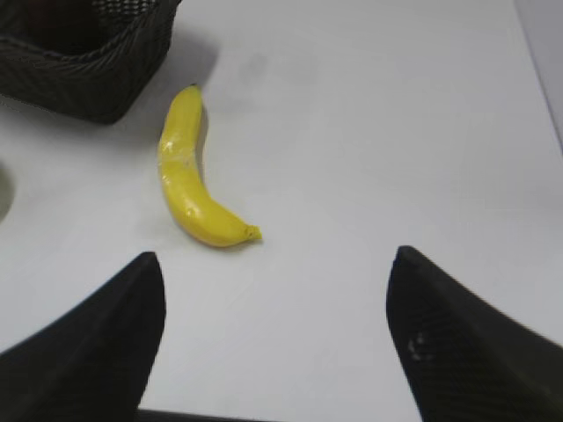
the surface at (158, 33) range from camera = 44.7 cm
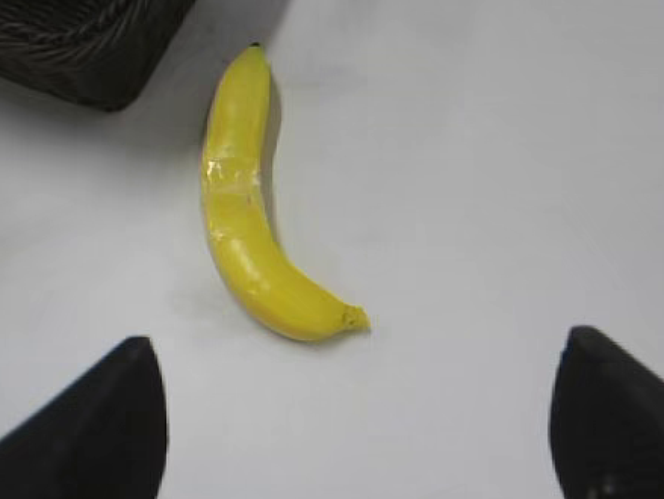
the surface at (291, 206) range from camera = 44.2 cm
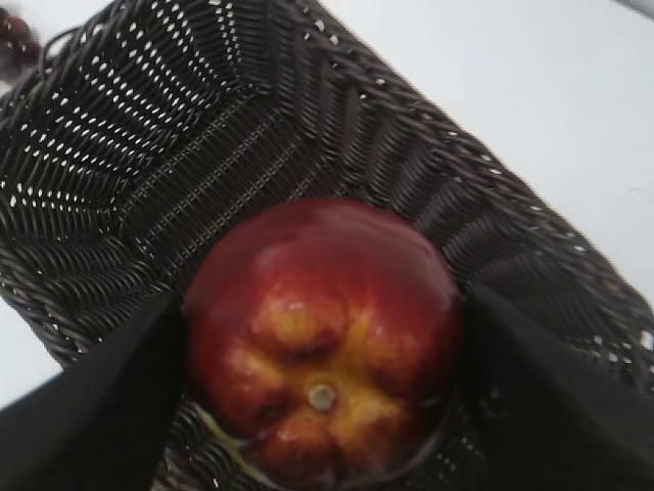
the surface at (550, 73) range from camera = 29.2 cm
